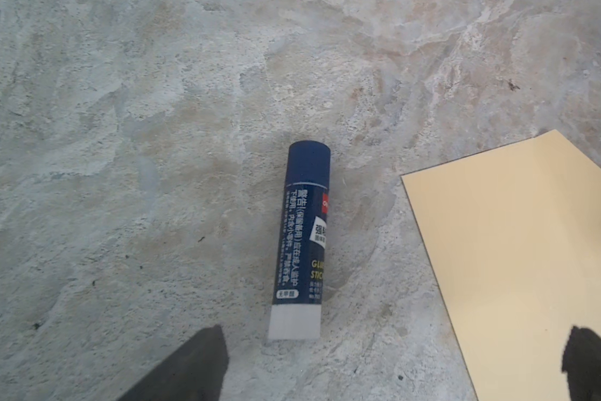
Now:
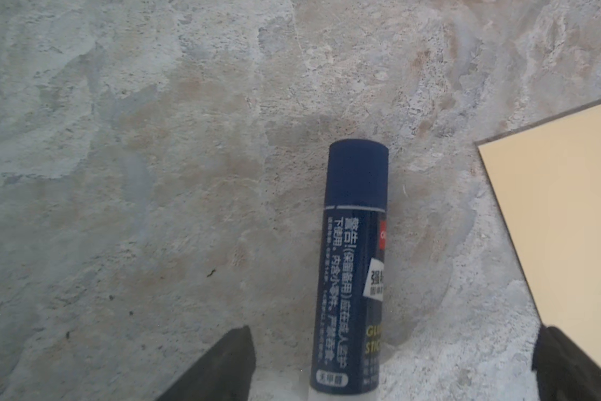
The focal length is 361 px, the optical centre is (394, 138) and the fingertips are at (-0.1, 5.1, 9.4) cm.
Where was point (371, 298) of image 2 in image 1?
[315, 242]
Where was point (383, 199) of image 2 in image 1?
[326, 180]
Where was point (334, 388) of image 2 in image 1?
[289, 299]
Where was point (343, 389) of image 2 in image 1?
[295, 299]
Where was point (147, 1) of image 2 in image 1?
[159, 56]
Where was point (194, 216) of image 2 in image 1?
[190, 200]
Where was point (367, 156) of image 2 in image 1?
[315, 150]
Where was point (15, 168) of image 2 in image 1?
[59, 169]
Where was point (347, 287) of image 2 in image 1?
[298, 234]
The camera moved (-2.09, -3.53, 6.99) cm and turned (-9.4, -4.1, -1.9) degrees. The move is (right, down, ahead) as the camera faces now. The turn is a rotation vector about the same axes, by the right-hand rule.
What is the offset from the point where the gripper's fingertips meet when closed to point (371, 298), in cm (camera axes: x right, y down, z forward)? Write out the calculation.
In image 1: (315, 242)
Lens distortion: small
With the camera's turn undone = (315, 242) rotated by (9.4, 4.1, 1.9) degrees = (342, 177)
Parallax in y = 177 − 298 = -121 px
Pixels from centre = 177 − 138 = 39 px
Depth = (focal length × move down − pixels from centre × move ahead) / parallax = (361 × (-3.53) − 39 × 6.99) / (-121) = (-1274.33 − 272.61) / (-121) = -1546.94 / (-121) = 12.8 cm
Right of the camera ≈ -0.8 cm
Down from the camera ≈ 5.2 cm
Offset = (right, down, depth) − fingertips = (-0.8, 5.2, 12.8) − (-0.1, 5.1, 9.4) = (-0.7, 0.1, 3.4) cm
Between the fingers? no
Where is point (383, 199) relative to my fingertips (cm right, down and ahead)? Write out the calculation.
In image 1: (326, 180)
Lens distortion: small
With the camera's turn undone = (326, 180) rotated by (9.4, 4.1, 1.9) degrees = (352, 119)
Parallax in y = 119 − 199 = -80 px
Pixels from centre = 119 − 138 = -19 px
Depth = (focal length × move down − pixels from centre × move ahead) / parallax = (361 × (-3.53) − (-19) × 6.99) / (-80) = (-1274.33 − (-132.81)) / (-80) = -1141.52 / (-80) = 14.3 cm
Right of the camera ≈ -0.4 cm
Down from the camera ≈ 2.2 cm
Offset = (right, down, depth) − fingertips = (-0.4, 2.2, 14.3) − (-0.1, 5.1, 9.4) = (-0.3, -2.9, 4.9) cm
Between the fingers? no
